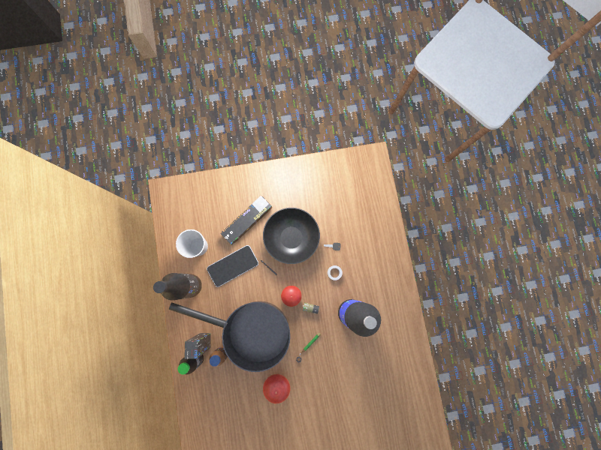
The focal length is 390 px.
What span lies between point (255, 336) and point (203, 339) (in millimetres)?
178

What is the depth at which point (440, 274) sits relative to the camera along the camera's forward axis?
6.232ft

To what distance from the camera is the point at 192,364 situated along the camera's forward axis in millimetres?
1120

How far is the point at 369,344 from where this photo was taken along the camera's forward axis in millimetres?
1253

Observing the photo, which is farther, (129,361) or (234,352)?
(129,361)

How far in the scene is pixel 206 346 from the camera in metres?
1.185

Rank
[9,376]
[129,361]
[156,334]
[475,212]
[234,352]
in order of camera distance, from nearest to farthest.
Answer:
[9,376] < [234,352] < [129,361] < [156,334] < [475,212]

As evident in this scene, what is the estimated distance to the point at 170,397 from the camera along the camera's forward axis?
1665 mm

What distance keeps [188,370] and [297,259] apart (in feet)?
1.508

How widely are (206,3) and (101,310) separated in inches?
67.09

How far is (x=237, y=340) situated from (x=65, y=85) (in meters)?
1.664

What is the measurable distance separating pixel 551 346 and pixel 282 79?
1885 mm

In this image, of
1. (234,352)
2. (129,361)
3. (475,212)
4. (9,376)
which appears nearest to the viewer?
(9,376)

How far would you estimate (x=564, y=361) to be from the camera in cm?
185.4

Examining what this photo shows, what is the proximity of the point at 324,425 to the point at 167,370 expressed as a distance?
0.812 meters

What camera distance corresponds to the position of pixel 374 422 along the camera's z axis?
121.9 centimetres

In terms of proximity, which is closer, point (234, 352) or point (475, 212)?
point (234, 352)

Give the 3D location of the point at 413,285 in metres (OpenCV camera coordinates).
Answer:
(0.375, 0.200, 1.284)

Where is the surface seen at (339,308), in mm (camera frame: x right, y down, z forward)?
(125, 271, 1253)

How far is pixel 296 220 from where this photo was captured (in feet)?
4.237

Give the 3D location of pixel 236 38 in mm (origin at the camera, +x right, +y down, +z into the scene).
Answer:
(-341, -990, 2054)

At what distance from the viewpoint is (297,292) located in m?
1.219
